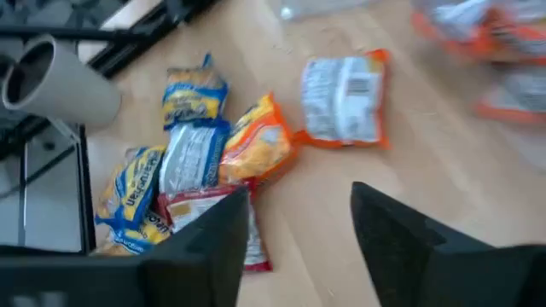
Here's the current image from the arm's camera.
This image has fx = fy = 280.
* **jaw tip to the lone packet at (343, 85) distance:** 24.8 cm
